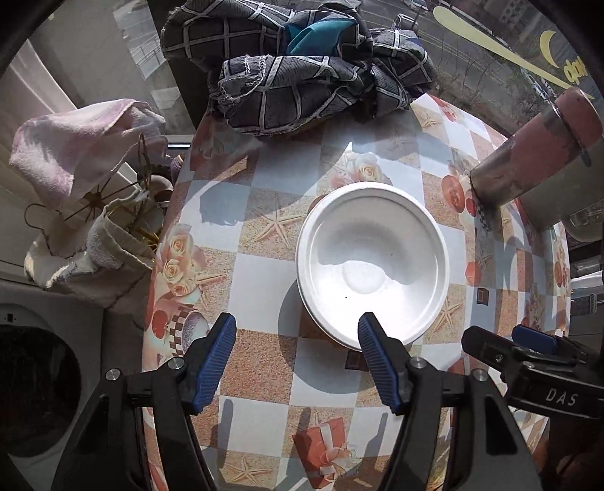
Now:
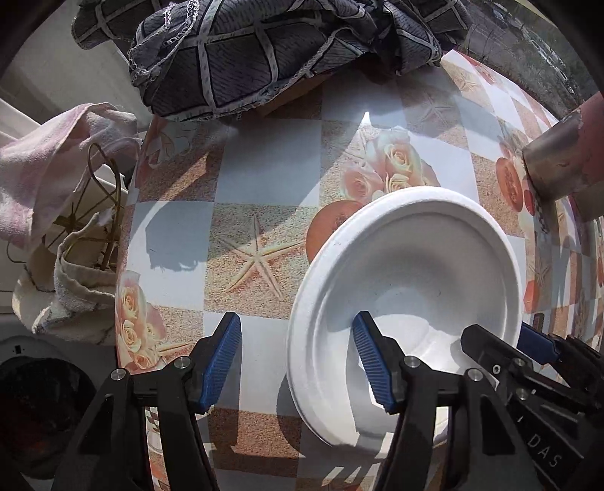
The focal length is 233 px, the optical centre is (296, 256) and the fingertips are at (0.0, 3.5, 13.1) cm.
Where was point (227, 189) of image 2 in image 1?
[259, 179]
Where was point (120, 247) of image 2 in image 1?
[172, 210]
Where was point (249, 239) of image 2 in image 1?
[272, 210]
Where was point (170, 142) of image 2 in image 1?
[220, 144]
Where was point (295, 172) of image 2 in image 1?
[302, 175]
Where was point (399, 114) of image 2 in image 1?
[372, 144]
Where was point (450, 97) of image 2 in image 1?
[412, 133]
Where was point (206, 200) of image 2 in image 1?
[246, 184]
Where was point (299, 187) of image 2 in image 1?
[304, 184]
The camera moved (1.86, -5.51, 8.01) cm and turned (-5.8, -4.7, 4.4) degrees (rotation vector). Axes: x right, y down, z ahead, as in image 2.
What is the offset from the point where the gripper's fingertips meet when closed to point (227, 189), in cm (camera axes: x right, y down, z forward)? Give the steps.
In image 1: (259, 179)
Lens distortion: small
Without the rotation = (259, 179) rotated by (5.8, 4.7, -4.4) degrees = (270, 155)
Parallax in x = 270 - 227 = 43 px
Pixels from centre = 270 - 296 = -26 px
Depth = (focal length * move right - pixels from centre * move ahead) / parallax = (233 * 1.86 - (-26) * 8.01) / 43 = (433.38 - (-208.26)) / 43 = 641.64 / 43 = 14.9 cm
Right of the camera: about -4.7 cm
Down from the camera: about -4.6 cm
From the fingertips = (right, down, depth) - fingertips = (-4.7, -4.6, 14.9) - (0.0, 3.5, 13.1) = (-4.7, -8.1, 1.8) cm
Between the fingers? no
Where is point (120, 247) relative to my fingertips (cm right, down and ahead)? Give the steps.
In image 1: (172, 210)
Lens distortion: too large to triangulate
Estimated depth: about 13.9 cm
Right of the camera: about -13.4 cm
Down from the camera: about -0.7 cm
From the fingertips = (right, down, depth) - fingertips = (-13.4, -0.7, 13.9) - (0.0, 3.5, 13.1) = (-13.4, -4.2, 0.8) cm
Between the fingers? no
